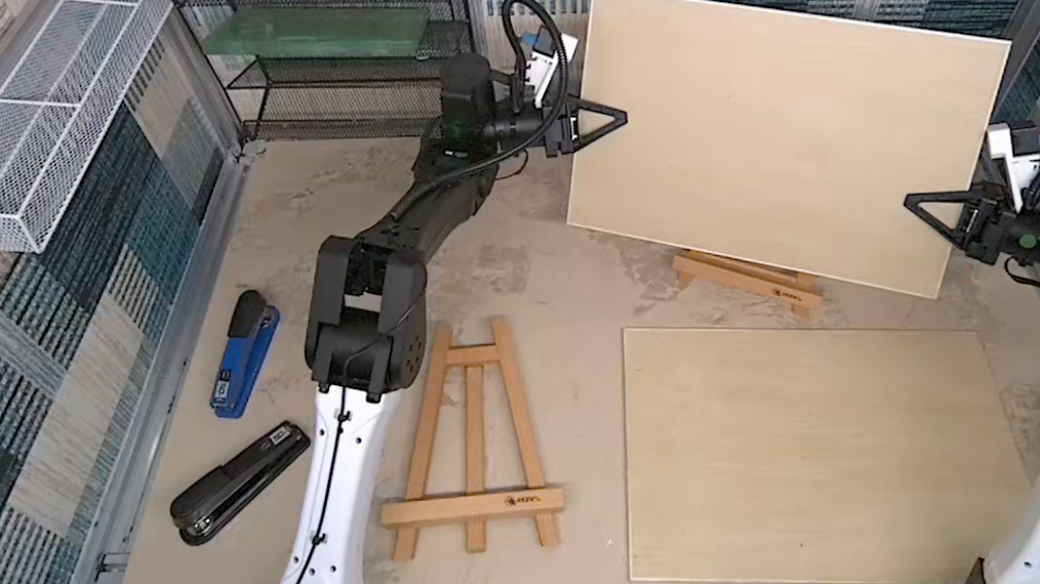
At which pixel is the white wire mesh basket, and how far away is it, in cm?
(15, 163), 73.2 cm
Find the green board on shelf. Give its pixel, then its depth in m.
(252, 30), 1.007 m
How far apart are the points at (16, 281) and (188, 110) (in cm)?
41.4
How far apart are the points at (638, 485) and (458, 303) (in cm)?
33.3
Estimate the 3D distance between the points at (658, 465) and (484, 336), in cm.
26.8
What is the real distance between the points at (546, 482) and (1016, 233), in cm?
57.5
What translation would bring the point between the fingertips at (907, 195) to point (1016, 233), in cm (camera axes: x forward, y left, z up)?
-5.8, -9.2, -4.1
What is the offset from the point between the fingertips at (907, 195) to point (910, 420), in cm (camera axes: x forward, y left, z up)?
4.4, -2.2, -26.8
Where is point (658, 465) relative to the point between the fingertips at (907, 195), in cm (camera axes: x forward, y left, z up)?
0.1, 28.1, -30.7
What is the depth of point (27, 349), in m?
0.80
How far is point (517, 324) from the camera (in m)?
1.01
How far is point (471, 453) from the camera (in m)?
0.90
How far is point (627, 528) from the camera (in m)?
0.84
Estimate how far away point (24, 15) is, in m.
0.80
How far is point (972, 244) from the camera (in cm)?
83.1
